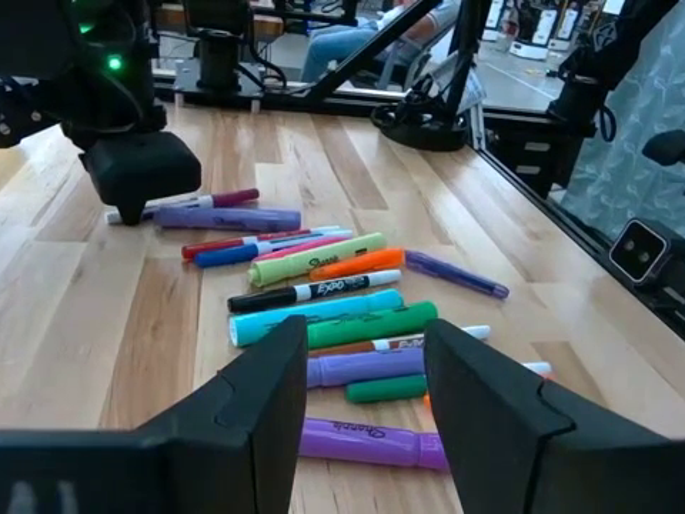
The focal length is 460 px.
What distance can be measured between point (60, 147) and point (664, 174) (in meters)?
2.868

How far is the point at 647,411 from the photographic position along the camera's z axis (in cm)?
29.3

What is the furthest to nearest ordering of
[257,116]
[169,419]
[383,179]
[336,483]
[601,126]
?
1. [601,126]
2. [257,116]
3. [383,179]
4. [336,483]
5. [169,419]

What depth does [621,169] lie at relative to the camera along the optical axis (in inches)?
107.46

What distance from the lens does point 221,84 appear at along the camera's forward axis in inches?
26.61

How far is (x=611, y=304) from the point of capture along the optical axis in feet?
1.279

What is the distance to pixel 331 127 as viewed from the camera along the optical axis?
68.1cm

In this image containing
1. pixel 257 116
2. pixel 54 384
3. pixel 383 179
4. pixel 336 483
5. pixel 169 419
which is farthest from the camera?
pixel 257 116

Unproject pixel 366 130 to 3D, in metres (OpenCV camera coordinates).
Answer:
(0.035, -0.189, 0.697)

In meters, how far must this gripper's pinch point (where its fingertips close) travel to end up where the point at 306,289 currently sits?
0.227

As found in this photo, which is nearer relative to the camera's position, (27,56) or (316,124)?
(27,56)

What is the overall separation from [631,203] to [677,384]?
109.71 inches

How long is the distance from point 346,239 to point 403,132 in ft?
1.041

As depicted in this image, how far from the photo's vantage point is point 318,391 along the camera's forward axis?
0.883 feet

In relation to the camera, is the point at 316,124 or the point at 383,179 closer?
the point at 383,179

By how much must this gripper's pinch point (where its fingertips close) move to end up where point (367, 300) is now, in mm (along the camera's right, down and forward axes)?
(9, 10, 214)

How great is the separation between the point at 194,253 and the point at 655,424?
0.331 metres

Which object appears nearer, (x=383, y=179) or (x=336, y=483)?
(x=336, y=483)

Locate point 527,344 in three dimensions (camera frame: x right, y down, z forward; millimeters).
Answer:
(132, 63, 332)

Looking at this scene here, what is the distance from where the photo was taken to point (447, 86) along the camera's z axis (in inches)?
27.26

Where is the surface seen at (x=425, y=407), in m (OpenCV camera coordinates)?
(0.049, 0.088, 0.271)

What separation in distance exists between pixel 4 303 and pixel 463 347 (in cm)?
31.4

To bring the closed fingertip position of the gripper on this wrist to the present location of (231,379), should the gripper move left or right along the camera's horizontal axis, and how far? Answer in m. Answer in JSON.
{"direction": "left", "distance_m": 0.025}

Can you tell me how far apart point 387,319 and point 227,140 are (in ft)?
1.225

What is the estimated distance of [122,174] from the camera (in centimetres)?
33.4

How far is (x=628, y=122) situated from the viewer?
2.676 meters

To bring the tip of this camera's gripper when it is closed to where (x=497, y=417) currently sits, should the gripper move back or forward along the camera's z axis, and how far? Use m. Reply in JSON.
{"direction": "back", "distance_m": 0.038}
